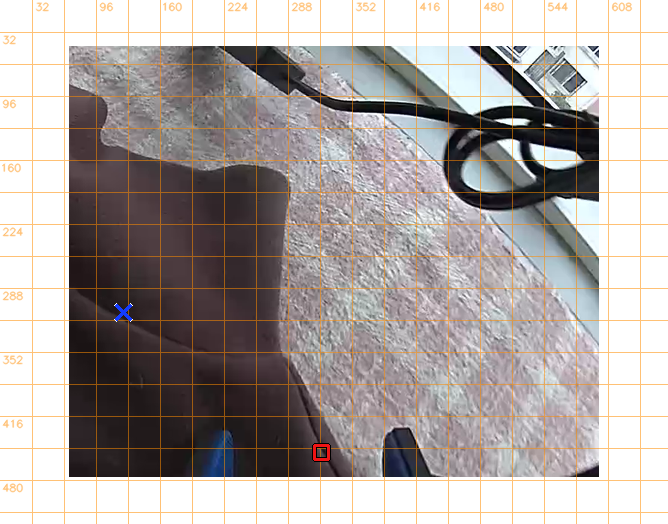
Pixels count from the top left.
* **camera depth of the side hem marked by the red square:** 13 cm.
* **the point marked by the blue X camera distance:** 12 cm.
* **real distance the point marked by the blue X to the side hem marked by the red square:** 7 cm.
